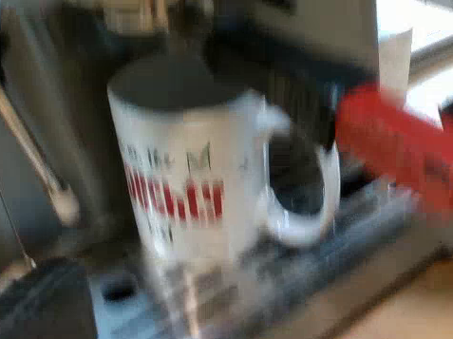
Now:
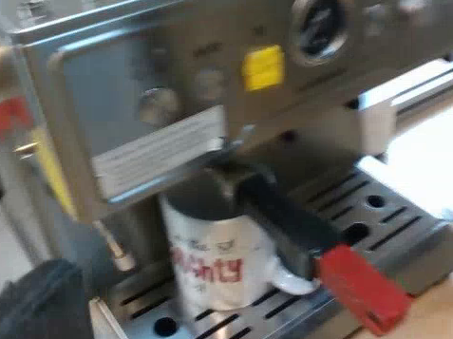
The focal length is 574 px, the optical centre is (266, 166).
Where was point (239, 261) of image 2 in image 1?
[219, 186]
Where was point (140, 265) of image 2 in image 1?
[85, 213]
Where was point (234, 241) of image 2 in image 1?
[210, 150]
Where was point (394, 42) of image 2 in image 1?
out of view
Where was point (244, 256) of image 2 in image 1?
[225, 179]
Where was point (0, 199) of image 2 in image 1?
out of view
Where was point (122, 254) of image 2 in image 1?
[59, 193]
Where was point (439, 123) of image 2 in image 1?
out of view
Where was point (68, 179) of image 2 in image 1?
out of view
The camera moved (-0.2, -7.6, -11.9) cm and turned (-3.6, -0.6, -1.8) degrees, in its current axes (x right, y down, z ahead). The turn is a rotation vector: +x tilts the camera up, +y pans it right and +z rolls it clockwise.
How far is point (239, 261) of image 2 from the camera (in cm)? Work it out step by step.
In image 1: (219, 186)
Lens distortion: small
Without the rotation = (219, 186) rotated by (3.6, 0.6, 1.8) degrees = (225, 149)
Shift in y = 149 − 261 = -112 px
Pixels from centre = 149 − 166 = -17 px
Depth = (focal length × move down − pixels from centre × move ahead) ÷ shift = (574 × (-7.6) − (-17) × (-11.9)) ÷ (-112) = (-4362.4 − 202.3) ÷ (-112) = -4564.7 ÷ (-112) = 40.8 cm
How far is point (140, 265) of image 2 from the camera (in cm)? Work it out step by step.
In image 1: (85, 213)
Lens distortion: small
Without the rotation = (85, 213) rotated by (3.6, 0.6, 1.8) degrees = (91, 171)
Shift in y = 171 − 265 = -94 px
Pixels from centre = 171 − 166 = 5 px
Depth = (focal length × move down − pixels from centre × move ahead) ÷ shift = (574 × (-7.6) − 5 × (-11.9)) ÷ (-94) = (-4362.4 − (-59.5)) ÷ (-94) = -4302.9 ÷ (-94) = 45.8 cm
